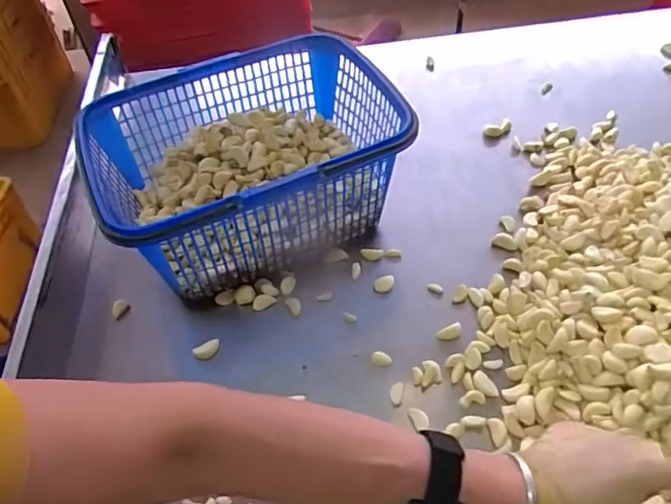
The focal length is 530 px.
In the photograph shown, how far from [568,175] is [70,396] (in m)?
0.637

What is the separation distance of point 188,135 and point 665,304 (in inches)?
21.88

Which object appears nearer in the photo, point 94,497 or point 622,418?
point 94,497

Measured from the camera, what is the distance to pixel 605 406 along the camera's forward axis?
1.579ft

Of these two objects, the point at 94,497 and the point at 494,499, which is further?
the point at 494,499

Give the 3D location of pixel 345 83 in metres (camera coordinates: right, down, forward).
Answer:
(0.012, -0.213, 0.675)

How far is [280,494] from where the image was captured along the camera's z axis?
0.328m

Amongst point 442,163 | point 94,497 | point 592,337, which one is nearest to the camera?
point 94,497

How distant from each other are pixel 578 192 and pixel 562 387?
263 millimetres

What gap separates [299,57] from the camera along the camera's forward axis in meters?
0.676

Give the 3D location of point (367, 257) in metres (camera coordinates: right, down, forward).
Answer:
(0.038, 0.007, 0.639)

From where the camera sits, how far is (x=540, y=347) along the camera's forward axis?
0.534 m

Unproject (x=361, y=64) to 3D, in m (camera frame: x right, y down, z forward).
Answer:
(0.031, -0.227, 0.646)

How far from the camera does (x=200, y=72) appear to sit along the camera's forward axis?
635mm

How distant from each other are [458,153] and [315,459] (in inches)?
21.46

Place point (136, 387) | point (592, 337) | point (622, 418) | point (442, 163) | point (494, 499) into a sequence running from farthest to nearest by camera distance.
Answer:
point (442, 163) → point (592, 337) → point (622, 418) → point (494, 499) → point (136, 387)

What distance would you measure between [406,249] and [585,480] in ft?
1.085

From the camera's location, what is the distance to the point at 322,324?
588 mm

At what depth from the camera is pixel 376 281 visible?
2.026 ft

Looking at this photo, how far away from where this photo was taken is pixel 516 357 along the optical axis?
1.787 ft

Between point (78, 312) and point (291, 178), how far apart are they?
0.315 meters

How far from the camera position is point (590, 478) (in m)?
0.364

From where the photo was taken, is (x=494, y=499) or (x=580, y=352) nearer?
(x=494, y=499)
